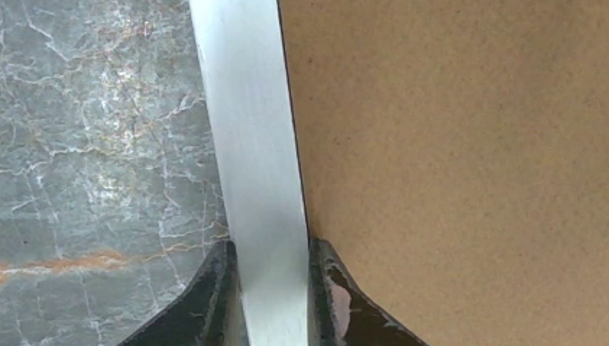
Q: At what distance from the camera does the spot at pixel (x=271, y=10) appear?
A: Approx. 14.6 cm.
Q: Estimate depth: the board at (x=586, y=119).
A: Approx. 15.3 cm.
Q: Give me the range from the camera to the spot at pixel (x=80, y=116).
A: Approx. 15.7 cm.
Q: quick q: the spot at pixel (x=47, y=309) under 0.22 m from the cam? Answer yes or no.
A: Yes.
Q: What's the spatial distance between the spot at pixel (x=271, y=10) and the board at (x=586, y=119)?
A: Approx. 8.0 cm.
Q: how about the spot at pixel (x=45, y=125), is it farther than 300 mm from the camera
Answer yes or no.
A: No.
